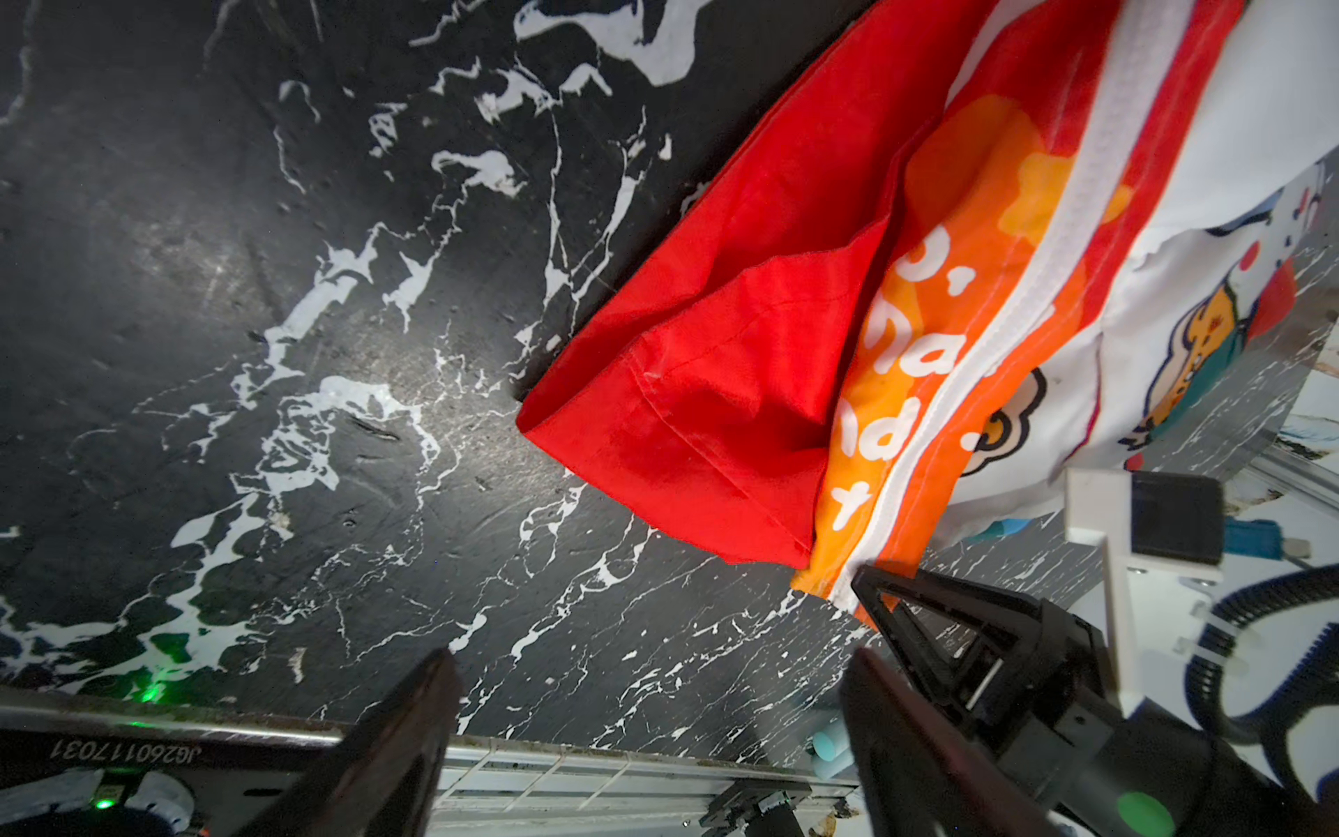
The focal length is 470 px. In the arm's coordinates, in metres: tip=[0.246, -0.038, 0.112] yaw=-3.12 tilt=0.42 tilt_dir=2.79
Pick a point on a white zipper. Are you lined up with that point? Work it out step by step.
White zipper: at (1071, 224)
Spot straight below the gripper: (558, 422)
Offset right in the image ≈ 0.138 m
Offset up in the image ≈ 0.061 m
Image right, in the arm's axes = (cos(yaw), sin(yaw)) = (cos(-3.12), sin(-3.12)) = (-1.000, -0.022)
Image up, in the arm's axes = (-sin(yaw), cos(yaw)) = (0.022, -1.000)
Move = offset right * image right + offset up * image up = 0.138 * (-1.000, -0.022) + 0.061 * (0.022, -1.000) = (-0.137, -0.064) m
New position = tip + move = (0.246, -0.038) + (-0.137, -0.064) = (0.109, -0.102) m
Distance to move = sqrt((-0.137)^2 + (-0.064)^2) = 0.151 m
Lined up (within 0.02 m)? 0.151 >= 0.02, so no
